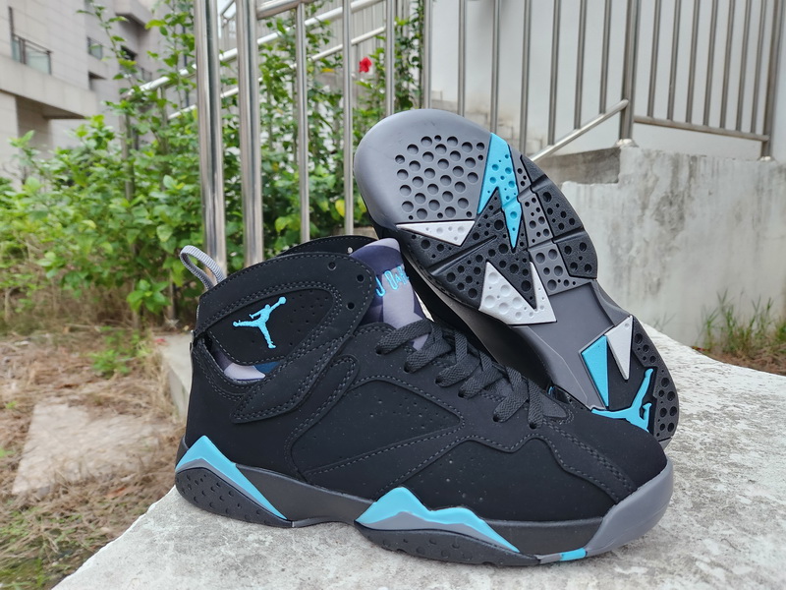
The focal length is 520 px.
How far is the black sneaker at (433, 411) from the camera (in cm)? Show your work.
Opposite edges: (176, 458), (671, 464)
Physical span across the view ≈ 29.1 cm
Span in pixels = sqrt((671 - 176)^2 + (464 - 458)^2) = 495 px
Distance from the camera = focal length * physical span / span in pixels = 520 * 29.1 / 495 = 30.6 cm
